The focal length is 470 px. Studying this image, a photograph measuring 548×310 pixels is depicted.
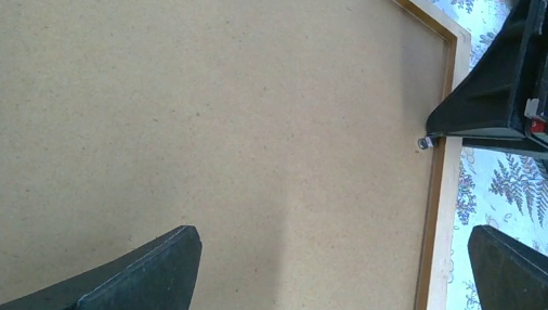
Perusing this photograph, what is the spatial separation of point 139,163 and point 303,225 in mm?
89

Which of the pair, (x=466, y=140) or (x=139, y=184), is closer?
(x=139, y=184)

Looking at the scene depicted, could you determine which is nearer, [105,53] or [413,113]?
[105,53]

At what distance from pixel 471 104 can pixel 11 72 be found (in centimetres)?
24.1

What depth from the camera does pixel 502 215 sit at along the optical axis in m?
0.332

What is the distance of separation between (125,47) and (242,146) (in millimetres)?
74

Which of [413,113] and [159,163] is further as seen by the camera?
[413,113]

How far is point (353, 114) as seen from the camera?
0.966 feet

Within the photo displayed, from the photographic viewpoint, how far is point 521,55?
0.775ft

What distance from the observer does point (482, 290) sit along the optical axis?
129 mm

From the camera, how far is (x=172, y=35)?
0.255 meters

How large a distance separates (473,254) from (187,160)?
14.5 cm

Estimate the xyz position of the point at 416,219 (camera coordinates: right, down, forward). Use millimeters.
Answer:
(92, 42, 290)

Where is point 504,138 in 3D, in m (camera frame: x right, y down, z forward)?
(0.140, -0.011, 0.266)

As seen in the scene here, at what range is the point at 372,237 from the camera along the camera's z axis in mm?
270

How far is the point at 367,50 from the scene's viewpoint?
1.047ft

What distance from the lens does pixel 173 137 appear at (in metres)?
0.237
